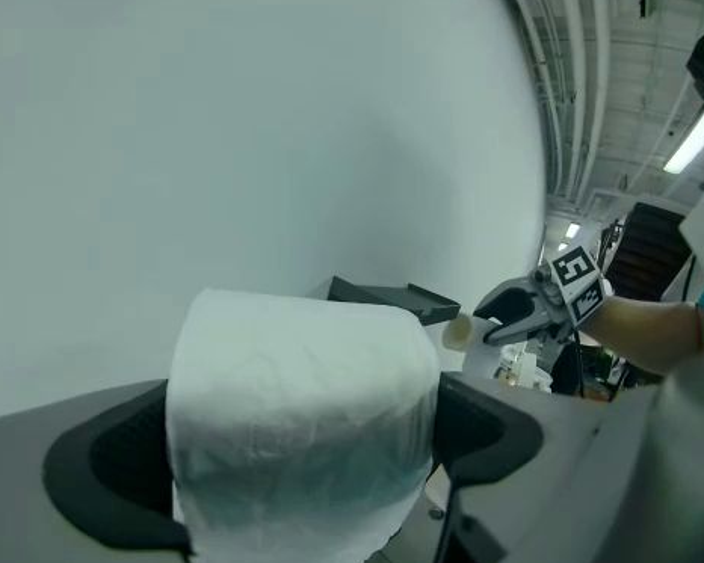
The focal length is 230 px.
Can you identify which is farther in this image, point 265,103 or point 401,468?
point 265,103

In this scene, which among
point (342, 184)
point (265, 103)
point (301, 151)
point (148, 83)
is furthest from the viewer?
point (342, 184)

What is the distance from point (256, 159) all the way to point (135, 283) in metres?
0.132

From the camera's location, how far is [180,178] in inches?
4.69

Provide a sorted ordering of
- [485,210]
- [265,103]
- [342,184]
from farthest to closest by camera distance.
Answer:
[485,210] > [342,184] > [265,103]

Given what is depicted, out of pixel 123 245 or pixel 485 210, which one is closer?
pixel 123 245

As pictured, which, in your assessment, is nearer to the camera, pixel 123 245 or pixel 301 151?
pixel 123 245

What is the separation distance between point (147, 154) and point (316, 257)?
170 mm

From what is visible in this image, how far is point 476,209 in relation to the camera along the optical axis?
0.522 metres

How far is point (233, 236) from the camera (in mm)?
161

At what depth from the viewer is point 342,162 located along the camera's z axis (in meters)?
0.212

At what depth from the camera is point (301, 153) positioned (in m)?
0.178

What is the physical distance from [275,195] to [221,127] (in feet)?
0.227

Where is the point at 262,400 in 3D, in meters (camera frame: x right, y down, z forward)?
(-0.030, 0.042, 0.070)

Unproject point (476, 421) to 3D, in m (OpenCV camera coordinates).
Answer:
(0.048, 0.052, 0.076)

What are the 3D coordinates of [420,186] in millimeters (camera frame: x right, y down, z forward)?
(105, -138, 322)

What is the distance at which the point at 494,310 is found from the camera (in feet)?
1.217

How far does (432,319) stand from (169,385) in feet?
0.743

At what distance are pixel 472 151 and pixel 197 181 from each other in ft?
1.702

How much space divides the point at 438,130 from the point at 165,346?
0.452 metres

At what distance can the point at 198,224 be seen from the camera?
138mm

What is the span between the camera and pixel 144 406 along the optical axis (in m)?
0.053

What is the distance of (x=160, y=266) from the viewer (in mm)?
127
